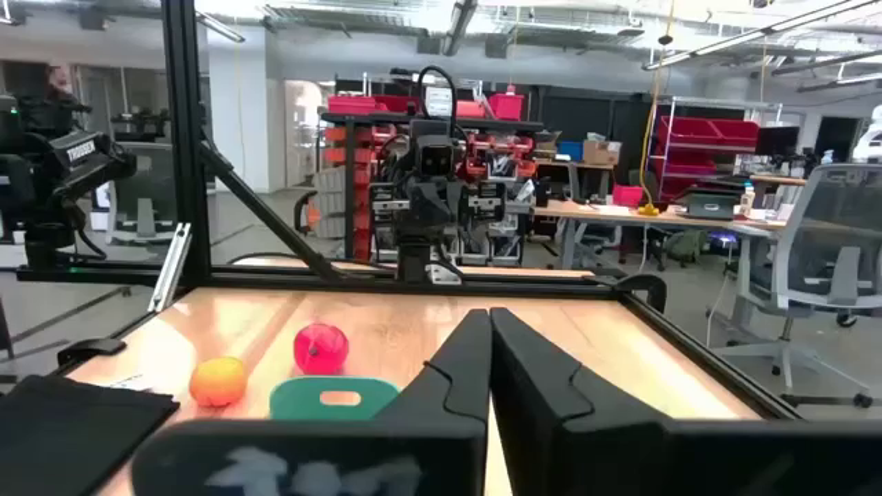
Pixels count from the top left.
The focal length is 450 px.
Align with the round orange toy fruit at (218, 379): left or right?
Left
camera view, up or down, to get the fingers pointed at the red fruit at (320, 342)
Down
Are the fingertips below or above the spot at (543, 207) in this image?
Below
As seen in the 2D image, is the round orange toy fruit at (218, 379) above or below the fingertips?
Below
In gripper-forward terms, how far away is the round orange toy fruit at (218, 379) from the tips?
Around 252 millimetres
